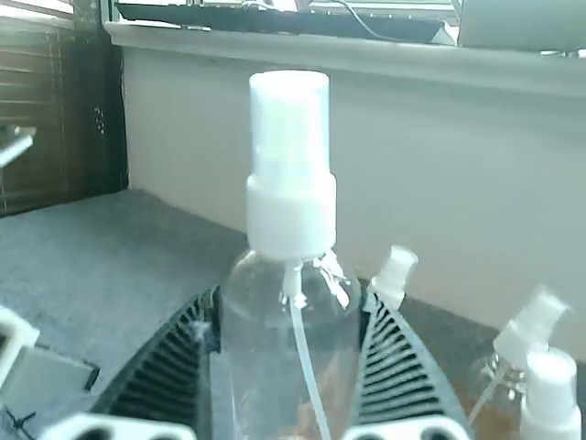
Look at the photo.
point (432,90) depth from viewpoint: 41.8 cm
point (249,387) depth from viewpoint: 11.8 cm
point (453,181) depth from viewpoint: 43.0 cm
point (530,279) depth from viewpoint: 41.2 cm
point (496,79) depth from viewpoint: 36.8 cm
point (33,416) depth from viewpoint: 28.9 cm
